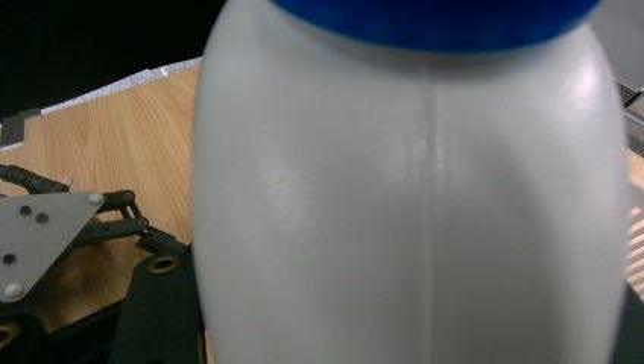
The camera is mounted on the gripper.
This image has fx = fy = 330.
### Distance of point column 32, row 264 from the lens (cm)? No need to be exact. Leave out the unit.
16

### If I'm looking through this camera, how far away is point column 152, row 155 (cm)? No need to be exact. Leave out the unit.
34

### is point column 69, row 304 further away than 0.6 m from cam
Nope

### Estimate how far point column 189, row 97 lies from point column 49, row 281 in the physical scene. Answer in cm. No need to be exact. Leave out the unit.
23

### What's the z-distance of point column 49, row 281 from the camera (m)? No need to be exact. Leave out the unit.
0.26

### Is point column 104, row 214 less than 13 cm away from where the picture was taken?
Nope

